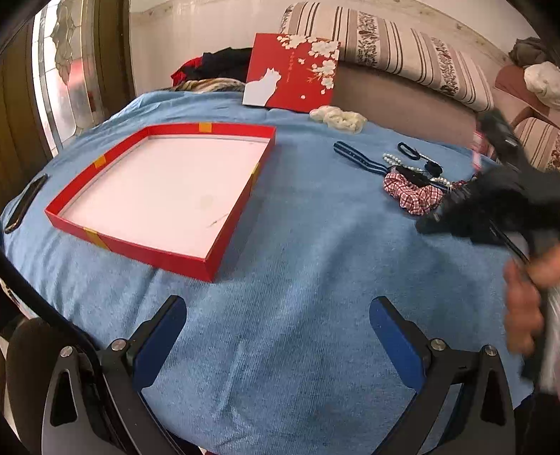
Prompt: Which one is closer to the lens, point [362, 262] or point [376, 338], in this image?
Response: Point [376, 338]

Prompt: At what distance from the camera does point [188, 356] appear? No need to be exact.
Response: Approximately 119 mm

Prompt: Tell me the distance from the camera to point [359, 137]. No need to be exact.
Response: Approximately 398 mm

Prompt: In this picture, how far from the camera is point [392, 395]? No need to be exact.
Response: Approximately 101 mm

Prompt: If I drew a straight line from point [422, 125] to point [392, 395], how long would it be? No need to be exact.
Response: Approximately 716 mm

